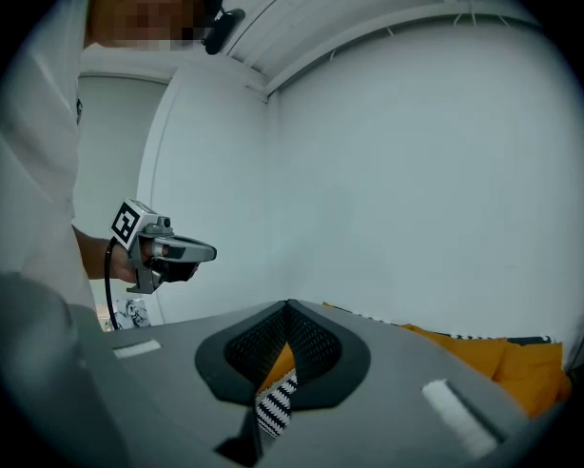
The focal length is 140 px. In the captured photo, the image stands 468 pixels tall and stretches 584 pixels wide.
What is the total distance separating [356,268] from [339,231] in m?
0.258

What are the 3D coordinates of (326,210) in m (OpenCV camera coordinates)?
(0.239, -0.160, 0.962)

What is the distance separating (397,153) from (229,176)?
3.951 feet

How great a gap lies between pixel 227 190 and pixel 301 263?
0.832 m

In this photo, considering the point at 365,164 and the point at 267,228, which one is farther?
the point at 267,228

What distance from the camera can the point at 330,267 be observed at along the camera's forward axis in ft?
3.077

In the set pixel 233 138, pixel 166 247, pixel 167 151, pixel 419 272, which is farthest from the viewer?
pixel 233 138

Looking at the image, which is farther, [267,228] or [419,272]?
[267,228]

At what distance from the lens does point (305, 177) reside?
1067 mm

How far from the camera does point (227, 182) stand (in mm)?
1086

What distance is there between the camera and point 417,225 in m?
0.604

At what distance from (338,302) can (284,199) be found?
90.8 centimetres

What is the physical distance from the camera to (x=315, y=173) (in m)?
1.015

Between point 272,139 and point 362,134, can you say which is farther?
point 272,139

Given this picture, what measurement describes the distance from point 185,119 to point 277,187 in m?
0.992

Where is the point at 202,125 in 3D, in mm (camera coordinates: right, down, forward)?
(-747, -908, 901)

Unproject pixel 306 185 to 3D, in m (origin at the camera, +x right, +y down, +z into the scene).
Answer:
(0.114, -0.369, 1.064)

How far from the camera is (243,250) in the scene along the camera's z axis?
1187mm

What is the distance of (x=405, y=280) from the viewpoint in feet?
2.095

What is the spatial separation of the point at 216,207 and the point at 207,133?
647mm

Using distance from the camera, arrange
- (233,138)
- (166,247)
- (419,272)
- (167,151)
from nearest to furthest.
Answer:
(166,247) → (419,272) → (167,151) → (233,138)

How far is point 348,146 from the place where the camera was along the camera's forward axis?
83.6 cm

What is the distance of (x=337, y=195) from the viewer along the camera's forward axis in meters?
0.909
